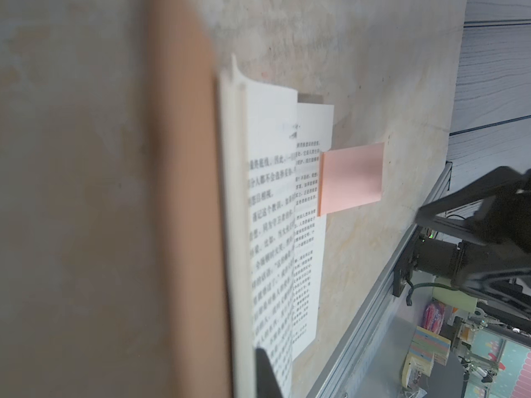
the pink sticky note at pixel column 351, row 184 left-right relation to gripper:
right
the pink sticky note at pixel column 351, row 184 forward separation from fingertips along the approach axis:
143 mm
